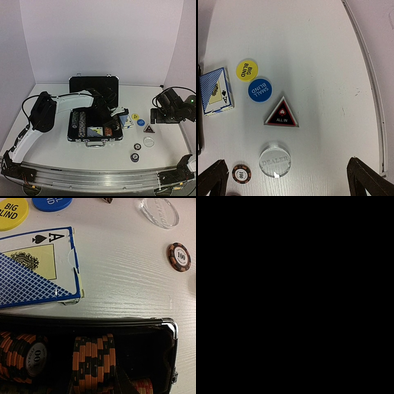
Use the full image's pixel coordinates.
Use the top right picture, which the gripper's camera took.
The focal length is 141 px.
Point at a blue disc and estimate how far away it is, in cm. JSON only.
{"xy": [259, 90], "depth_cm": 28.7}
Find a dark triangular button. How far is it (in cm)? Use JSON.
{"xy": [282, 114], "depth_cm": 27.7}
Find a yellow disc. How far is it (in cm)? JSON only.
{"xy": [247, 70], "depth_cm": 29.6}
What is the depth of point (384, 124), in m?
0.31
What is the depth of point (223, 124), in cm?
27.0
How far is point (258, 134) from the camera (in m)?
0.27
